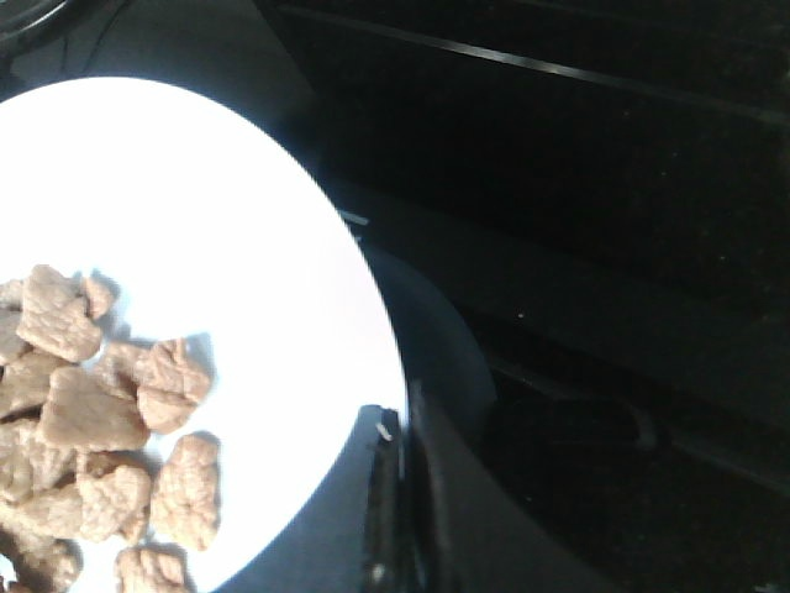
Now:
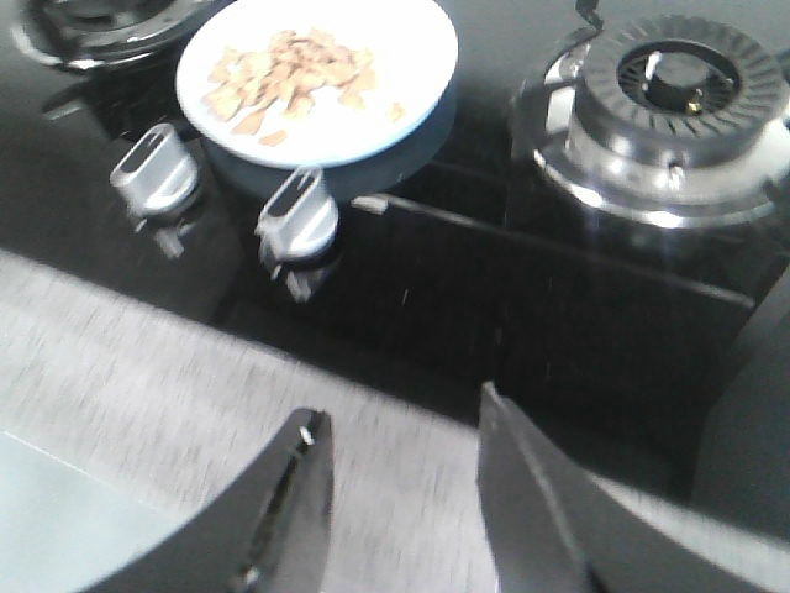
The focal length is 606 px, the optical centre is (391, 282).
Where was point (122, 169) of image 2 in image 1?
out of view
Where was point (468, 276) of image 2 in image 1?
out of view
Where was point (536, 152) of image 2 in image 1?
out of view
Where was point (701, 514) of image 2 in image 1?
out of view
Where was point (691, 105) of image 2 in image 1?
out of view
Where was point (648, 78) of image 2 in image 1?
out of view
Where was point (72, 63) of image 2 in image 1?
out of view
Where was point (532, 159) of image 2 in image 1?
out of view
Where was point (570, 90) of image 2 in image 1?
out of view
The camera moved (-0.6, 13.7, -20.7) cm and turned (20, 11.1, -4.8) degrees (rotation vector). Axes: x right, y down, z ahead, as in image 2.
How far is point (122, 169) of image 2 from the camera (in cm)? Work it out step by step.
Match in image 1: out of view, so can't triangulate
Estimated depth ~ 34.1 cm
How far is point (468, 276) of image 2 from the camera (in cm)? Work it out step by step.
Match in image 1: out of view, so can't triangulate
Estimated depth ~ 33.0 cm
